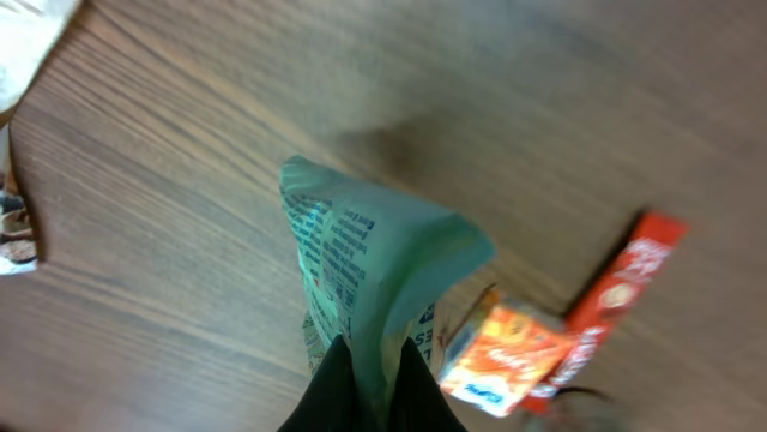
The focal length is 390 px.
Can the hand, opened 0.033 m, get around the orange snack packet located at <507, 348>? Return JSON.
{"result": false}
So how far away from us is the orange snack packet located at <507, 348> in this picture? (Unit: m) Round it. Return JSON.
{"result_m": 0.25}
